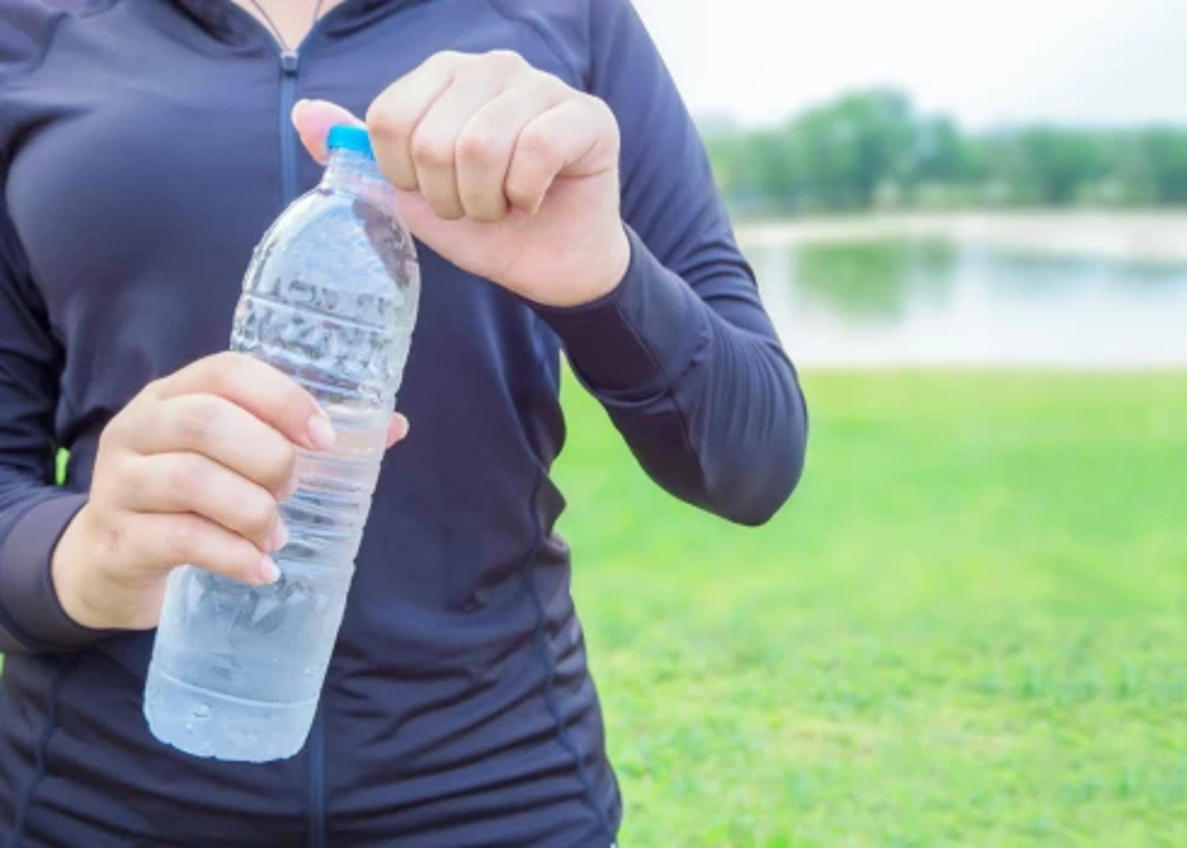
1. How far is the plastic water bottle at (354,374) from where the picture was taken (centimetres)?
81.2
2. length the plastic water bottle at (354,374) please
Report lengths in centimetres.
23.3
